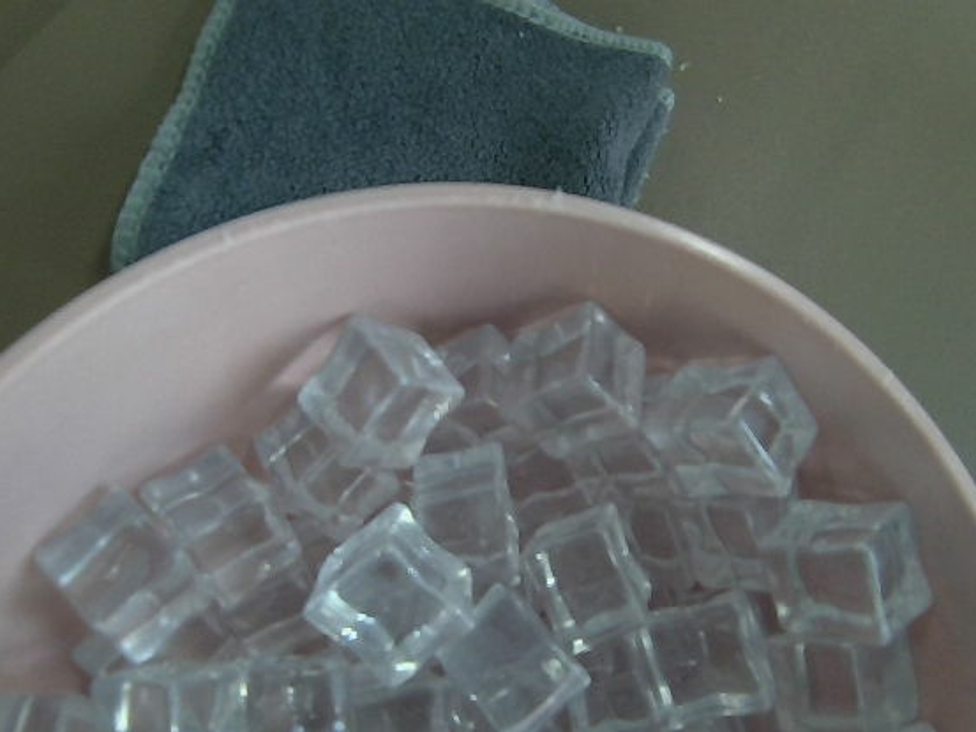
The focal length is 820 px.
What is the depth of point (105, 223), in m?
0.213
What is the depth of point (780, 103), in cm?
26.7
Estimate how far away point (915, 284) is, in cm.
27.0
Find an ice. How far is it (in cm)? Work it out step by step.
Position in the image: (390, 591)
Edges: (340, 547), (441, 645)
Apparent size = √((441 - 340)² + (645 - 547)²) = 141 px
Actual size ≈ 2.9 cm
Depth = focal length · actual size / apparent size = 820 · 2.9 / 141 = 16.9 cm
